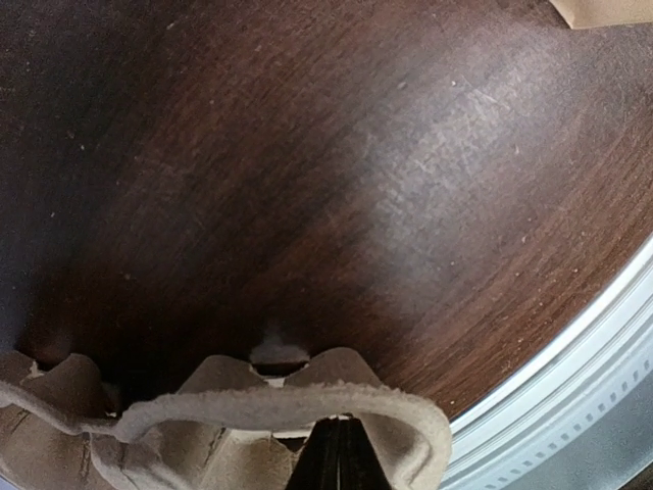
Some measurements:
pixel [94, 118] depth estimate (centimetres) = 7.6
depth order pixel [300, 61] vs pixel [98, 364] - farther = pixel [98, 364]
less depth (pixel [506, 178] vs pixel [597, 421]) = pixel [506, 178]
pixel [98, 364] ↔ pixel [300, 61] distance (centimetres) = 13.7
pixel [450, 180] depth (from camera) (centimetres) = 9.6
pixel [322, 237] distance from viewpoint (centimetres) = 10.1
